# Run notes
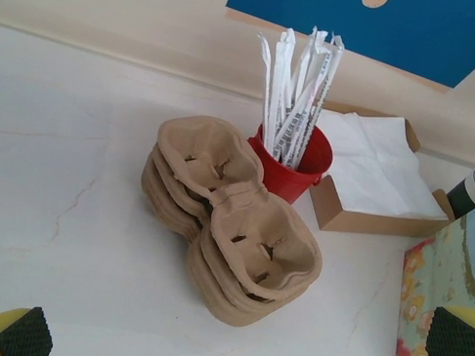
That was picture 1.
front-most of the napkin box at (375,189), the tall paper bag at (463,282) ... The tall paper bag.
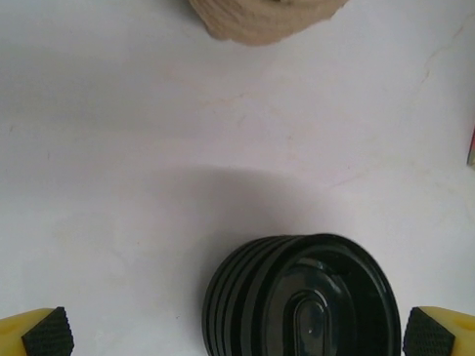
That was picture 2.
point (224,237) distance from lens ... 9.2 inches.
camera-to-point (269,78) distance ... 10.2 inches.
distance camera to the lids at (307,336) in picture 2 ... 7.7 inches.
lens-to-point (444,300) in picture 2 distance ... 11.4 inches.
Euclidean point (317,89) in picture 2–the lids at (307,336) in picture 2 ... 6.4 inches.
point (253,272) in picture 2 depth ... 7.4 inches.
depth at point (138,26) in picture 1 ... 22.4 inches.
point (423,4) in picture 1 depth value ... 21.4 inches.
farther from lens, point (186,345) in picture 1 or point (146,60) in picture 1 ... Point (146,60) in picture 1.
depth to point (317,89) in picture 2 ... 10.7 inches.
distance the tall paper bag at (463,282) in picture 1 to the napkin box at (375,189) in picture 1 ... 7.1 inches.
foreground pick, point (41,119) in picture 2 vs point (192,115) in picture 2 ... Point (41,119) in picture 2.
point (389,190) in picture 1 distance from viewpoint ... 22.8 inches.
